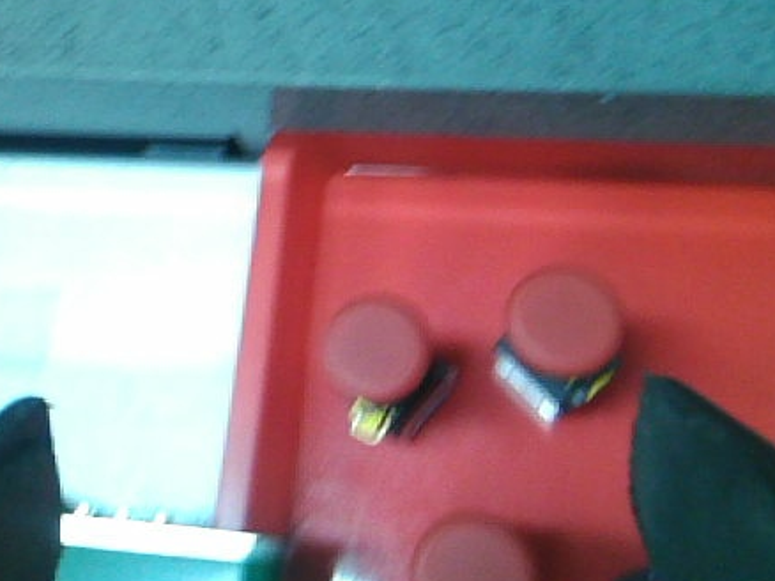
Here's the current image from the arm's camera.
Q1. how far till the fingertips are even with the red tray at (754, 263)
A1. The red tray at (754, 263) is 22.9 centimetres ahead.

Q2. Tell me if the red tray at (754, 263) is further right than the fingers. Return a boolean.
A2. True

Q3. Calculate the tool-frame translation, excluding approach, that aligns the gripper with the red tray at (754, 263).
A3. Go 16.4 centimetres to the right and 7.1 centimetres down.

